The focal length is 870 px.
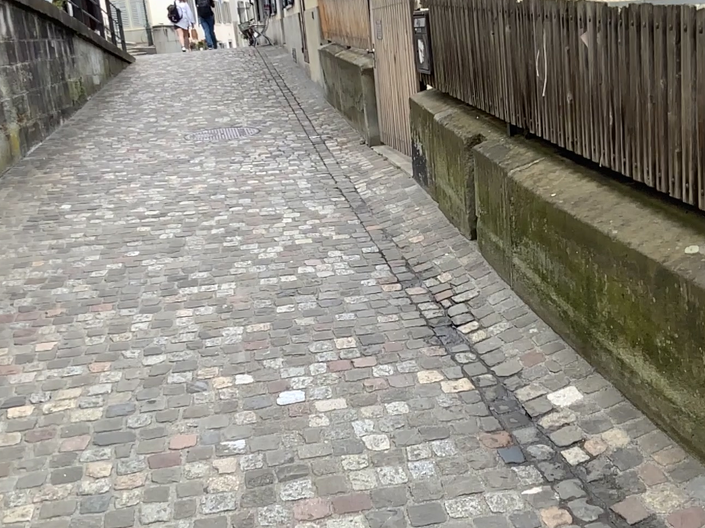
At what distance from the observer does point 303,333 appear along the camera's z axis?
3691 millimetres

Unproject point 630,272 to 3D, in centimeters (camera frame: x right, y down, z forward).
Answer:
(87, 3, 266)

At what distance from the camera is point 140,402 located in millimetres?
3209

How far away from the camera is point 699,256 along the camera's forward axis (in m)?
2.42

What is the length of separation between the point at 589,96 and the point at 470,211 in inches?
56.0

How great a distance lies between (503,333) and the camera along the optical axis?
11.5ft

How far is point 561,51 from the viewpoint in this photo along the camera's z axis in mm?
3306

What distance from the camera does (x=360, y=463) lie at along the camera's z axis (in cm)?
270

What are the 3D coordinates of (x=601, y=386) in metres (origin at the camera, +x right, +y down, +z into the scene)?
(0.86, 0.42, 2.97)

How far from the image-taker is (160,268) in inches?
184

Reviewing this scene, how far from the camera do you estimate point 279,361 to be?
136 inches

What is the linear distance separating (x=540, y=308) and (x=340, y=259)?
1.35m

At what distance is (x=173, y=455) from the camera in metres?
2.83

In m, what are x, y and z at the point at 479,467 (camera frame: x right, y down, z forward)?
(0.39, 0.62, 2.63)

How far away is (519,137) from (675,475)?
2.04 metres

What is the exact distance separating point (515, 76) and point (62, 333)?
2312 mm
